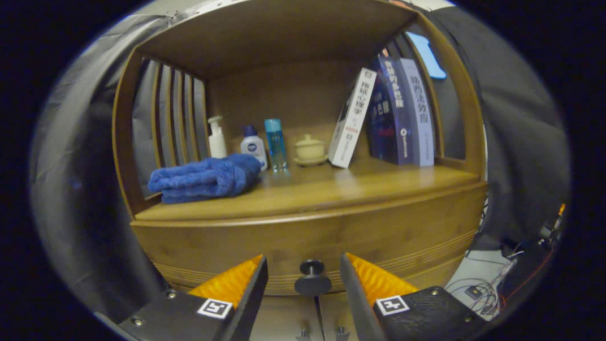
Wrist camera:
Query: Next, the distance between the point at (332, 134) and the counter @ (334, 193). Use centimeters. Answer in a sentence.
Result: The segment joining the point at (332, 134) and the counter @ (334, 193) has a length of 35.1 centimetres.
Query: From this vantage point, how far off is the counter @ (334, 193) (centimeters)? Answer in a sentence.
Result: The counter @ (334, 193) has a depth from the camera of 21.2 centimetres.
Query: How far is the point at (280, 57) from where the picture was taken (centimeters)? Answer in a sentence.
Result: The point at (280, 57) sits 44.3 centimetres from the camera.
Query: the camera and the point at (429, 190) more than 30 centimetres apart? Write 1 for yes and 0 for no.
Result: 0
Query: Camera distance of the point at (332, 134) (centimeters)? Answer in a sentence.
Result: The point at (332, 134) is at a depth of 52.6 centimetres.
Query: More than 3.6 centimetres between the camera and the point at (207, 288)? Write 1 for yes and 0 for no.
Result: 1
Query: How far is the point at (211, 101) from me, looking through this camera (centimeters)? Answer in a sentence.
Result: The camera is separated from the point at (211, 101) by 50.9 centimetres.
